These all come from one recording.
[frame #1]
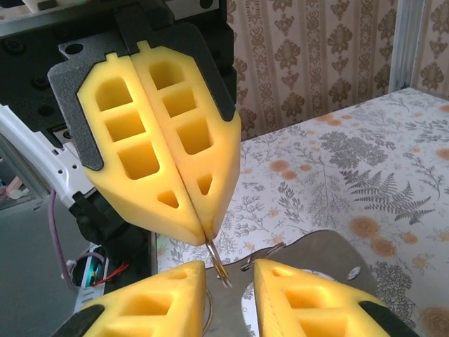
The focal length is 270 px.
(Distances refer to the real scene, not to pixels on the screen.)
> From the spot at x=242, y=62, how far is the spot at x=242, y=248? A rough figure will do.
Somewhere around 0.45m.
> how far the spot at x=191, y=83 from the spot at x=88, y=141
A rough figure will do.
Around 0.04m, point to point.
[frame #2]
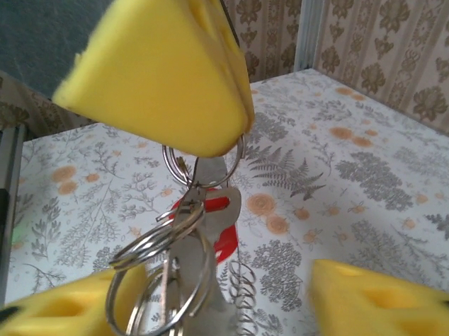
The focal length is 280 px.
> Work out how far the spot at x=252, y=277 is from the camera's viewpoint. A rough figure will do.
I'd say 0.31m.
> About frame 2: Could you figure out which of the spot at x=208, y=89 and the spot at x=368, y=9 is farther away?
Probably the spot at x=368, y=9.
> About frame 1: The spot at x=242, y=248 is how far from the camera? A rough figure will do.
It's about 0.43m away.
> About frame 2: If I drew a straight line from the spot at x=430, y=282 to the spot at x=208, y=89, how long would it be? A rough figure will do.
About 0.36m apart.
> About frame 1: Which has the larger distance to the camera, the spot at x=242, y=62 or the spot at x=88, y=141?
The farther one is the spot at x=242, y=62.
